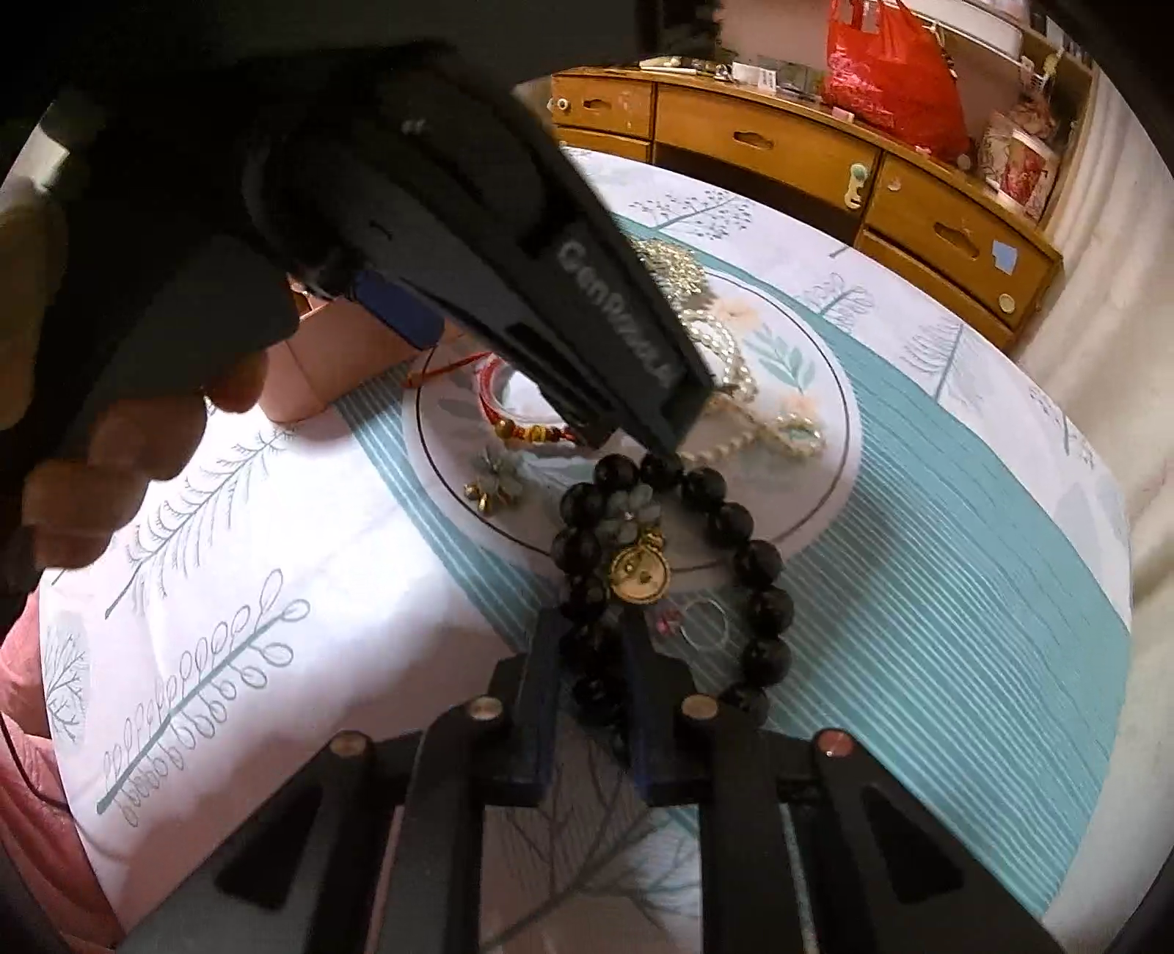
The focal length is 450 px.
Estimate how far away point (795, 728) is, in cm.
11.2
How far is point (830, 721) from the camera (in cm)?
11.1
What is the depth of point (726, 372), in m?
0.181
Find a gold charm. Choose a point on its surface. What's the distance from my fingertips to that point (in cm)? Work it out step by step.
Where the fingertips would meet: pixel (593, 627), depth ≈ 12.9 cm
Gold charm: pixel (637, 574), depth ≈ 13.1 cm
Forward = object depth - fingertip depth = 13.1 - 12.9 = 0.2 cm
Right of the fingertips ≈ 1.3 cm
Down from the fingertips ≈ -1.6 cm
Total distance = √(forward² + right² + down²) = √(0.2² + 1.3² + (-1.6)²) = 2.1 cm
